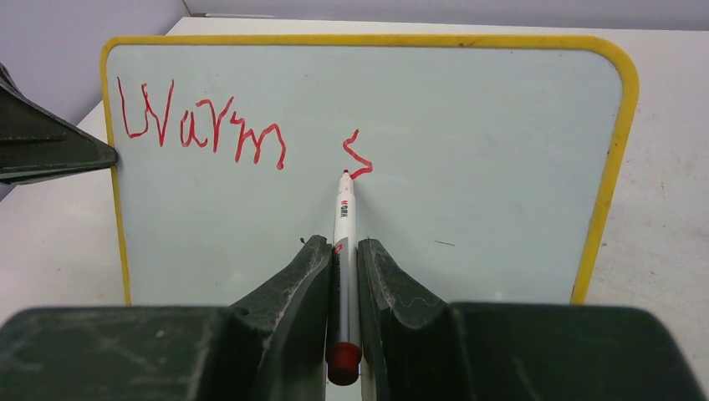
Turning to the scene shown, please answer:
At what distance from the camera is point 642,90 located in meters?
0.442

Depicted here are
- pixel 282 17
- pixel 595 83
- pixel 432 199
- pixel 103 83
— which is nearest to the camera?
pixel 595 83

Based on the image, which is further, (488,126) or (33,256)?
(33,256)

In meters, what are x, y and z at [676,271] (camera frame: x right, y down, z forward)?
(0.287, 0.063, 0.316)

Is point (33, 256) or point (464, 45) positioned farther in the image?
point (33, 256)

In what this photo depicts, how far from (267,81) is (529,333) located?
0.224 metres

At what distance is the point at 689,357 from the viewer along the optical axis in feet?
0.917

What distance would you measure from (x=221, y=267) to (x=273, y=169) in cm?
9.3

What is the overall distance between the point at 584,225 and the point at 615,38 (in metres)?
0.488

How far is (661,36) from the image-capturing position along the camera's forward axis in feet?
1.616

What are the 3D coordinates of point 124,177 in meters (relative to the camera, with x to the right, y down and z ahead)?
(-0.187, -0.019, 0.296)

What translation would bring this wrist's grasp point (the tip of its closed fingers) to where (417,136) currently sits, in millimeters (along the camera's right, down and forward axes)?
(38, -52, 46)

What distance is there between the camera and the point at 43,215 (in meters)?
0.495

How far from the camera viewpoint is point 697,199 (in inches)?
13.77

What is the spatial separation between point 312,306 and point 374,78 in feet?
0.489

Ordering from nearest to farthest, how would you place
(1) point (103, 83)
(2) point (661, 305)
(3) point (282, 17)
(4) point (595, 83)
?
1. (4) point (595, 83)
2. (1) point (103, 83)
3. (2) point (661, 305)
4. (3) point (282, 17)

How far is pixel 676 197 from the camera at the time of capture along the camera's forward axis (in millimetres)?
355

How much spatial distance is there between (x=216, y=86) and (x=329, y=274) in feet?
0.601

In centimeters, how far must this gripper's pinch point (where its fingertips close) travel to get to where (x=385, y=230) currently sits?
6.9

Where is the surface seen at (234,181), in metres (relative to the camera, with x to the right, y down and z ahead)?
(-0.082, -0.013, 0.252)

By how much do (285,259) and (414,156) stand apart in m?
0.114

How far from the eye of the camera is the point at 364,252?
0.118 metres

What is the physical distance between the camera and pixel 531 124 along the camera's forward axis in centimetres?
17.2

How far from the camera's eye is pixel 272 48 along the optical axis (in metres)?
0.220

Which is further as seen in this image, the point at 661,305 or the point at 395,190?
the point at 661,305

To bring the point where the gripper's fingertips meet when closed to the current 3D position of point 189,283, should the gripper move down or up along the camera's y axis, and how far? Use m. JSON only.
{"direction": "down", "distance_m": 0.049}

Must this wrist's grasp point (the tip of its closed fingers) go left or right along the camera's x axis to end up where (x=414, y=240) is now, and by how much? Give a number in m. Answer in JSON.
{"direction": "right", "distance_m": 0.039}
